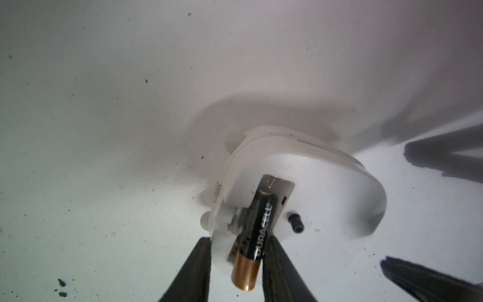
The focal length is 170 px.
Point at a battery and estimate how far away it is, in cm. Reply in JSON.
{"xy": [260, 212], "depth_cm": 8.5}
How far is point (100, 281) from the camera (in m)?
0.16
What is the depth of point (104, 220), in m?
0.13
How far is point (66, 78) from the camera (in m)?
0.09
